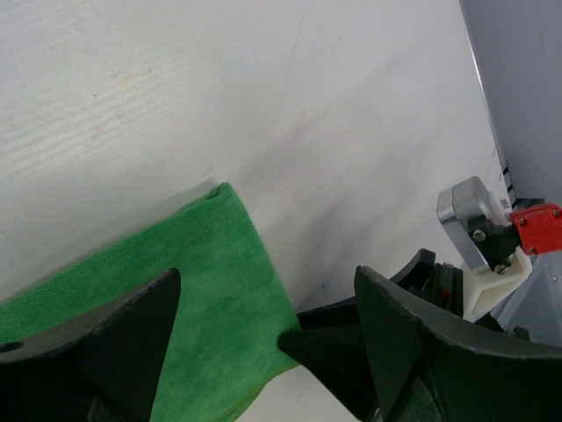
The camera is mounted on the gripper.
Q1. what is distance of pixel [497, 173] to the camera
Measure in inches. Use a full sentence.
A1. Pixel [497, 173] is at a depth of 17.3 in.

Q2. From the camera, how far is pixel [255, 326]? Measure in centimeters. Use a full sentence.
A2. Pixel [255, 326] appears at a camera distance of 24.8 cm.

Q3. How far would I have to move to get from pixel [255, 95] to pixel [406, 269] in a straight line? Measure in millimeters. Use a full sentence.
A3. The distance separating pixel [255, 95] and pixel [406, 269] is roughly 162 mm.

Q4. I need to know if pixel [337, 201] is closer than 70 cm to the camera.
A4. Yes

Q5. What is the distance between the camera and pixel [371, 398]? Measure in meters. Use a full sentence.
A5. The distance between the lens and pixel [371, 398] is 0.219 m.

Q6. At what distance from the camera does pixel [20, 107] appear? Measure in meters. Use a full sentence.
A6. Pixel [20, 107] sits 0.176 m from the camera.

